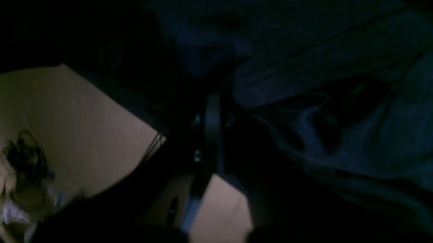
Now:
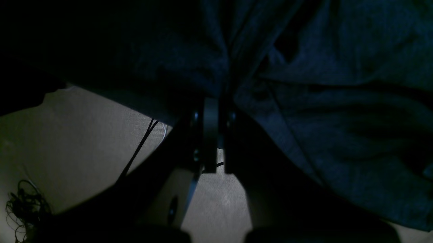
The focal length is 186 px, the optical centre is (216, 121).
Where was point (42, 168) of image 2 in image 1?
[45, 125]
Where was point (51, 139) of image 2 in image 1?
[59, 99]
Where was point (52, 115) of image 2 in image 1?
[65, 77]
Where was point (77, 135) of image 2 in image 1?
[86, 101]
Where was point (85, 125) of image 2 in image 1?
[95, 94]
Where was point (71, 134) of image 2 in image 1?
[80, 99]
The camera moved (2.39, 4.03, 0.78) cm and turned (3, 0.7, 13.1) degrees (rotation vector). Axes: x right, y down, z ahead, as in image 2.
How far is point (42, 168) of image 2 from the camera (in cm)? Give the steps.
In image 1: (45, 125)
Lens distortion: small
Without the rotation = (45, 125) rotated by (-3, -0.7, -13.1) degrees = (46, 175)
Parallax in y = 175 - 168 = 7 px, too small to triangulate
Depth by eye: about 131.8 cm
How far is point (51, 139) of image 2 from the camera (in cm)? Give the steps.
In image 1: (59, 99)
Lens distortion: small
Without the rotation = (59, 99) rotated by (-3, -0.7, -13.1) degrees = (55, 145)
Parallax in y = 145 - 139 = 6 px, too small to triangulate
Depth by eye: about 119.9 cm
